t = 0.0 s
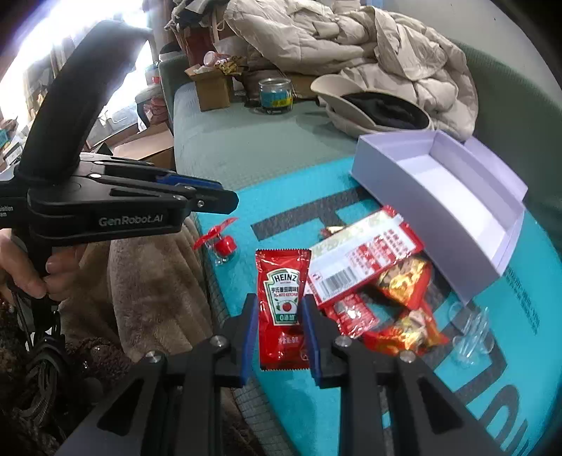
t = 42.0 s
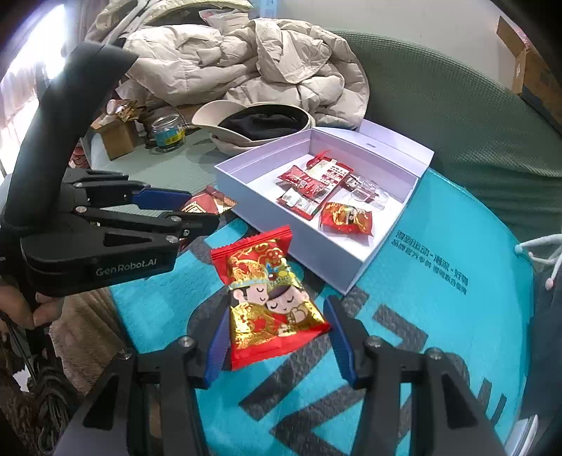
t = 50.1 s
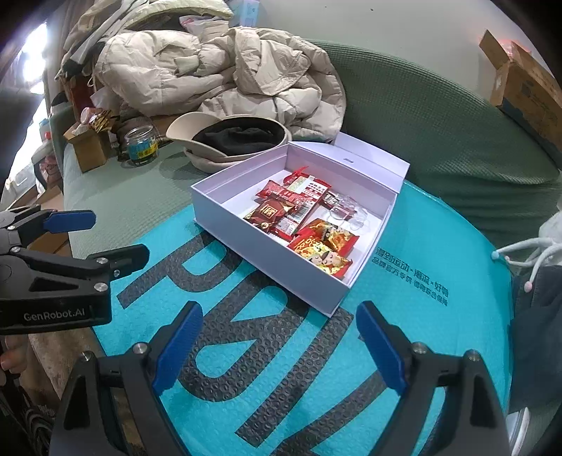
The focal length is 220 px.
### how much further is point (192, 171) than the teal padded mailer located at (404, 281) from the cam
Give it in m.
0.140 metres farther.

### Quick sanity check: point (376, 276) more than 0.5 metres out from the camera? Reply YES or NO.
NO.

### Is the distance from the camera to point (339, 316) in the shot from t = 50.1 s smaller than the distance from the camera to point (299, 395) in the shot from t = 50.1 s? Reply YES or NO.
NO.

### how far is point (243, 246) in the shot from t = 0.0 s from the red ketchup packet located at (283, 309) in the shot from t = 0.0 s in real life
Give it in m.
That's roughly 0.107 metres.

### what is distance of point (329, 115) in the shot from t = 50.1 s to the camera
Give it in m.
That's 0.503 metres.

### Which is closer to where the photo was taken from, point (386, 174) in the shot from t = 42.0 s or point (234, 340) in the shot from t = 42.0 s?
Point (234, 340) in the shot from t = 42.0 s, by the look of it.

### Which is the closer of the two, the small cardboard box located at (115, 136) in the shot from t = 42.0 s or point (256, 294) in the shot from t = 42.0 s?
Point (256, 294) in the shot from t = 42.0 s sits closer.

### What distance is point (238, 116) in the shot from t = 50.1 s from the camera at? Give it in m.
Around 0.447 metres.

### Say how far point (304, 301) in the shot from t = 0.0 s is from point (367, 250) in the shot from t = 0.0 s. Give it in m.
That's roughly 0.075 metres.

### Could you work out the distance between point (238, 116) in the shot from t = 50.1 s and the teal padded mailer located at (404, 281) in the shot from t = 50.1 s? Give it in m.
Somewhere around 0.481 metres.

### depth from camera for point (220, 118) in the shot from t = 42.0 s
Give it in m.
Point (220, 118) in the shot from t = 42.0 s sits about 0.435 metres away.

